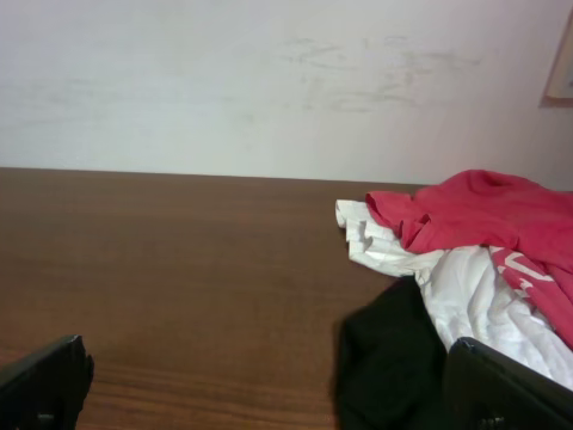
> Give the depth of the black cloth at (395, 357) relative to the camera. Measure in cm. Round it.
29 centimeters or so.
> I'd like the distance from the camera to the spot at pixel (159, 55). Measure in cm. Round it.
The spot at pixel (159, 55) sits about 55 centimeters away.
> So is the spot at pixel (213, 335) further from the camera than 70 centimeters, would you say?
No
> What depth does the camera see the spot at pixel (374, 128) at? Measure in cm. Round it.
Roughly 59 centimeters from the viewpoint.
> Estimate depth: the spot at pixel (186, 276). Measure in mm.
Approximately 400 millimeters.
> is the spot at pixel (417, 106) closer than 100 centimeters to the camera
Yes
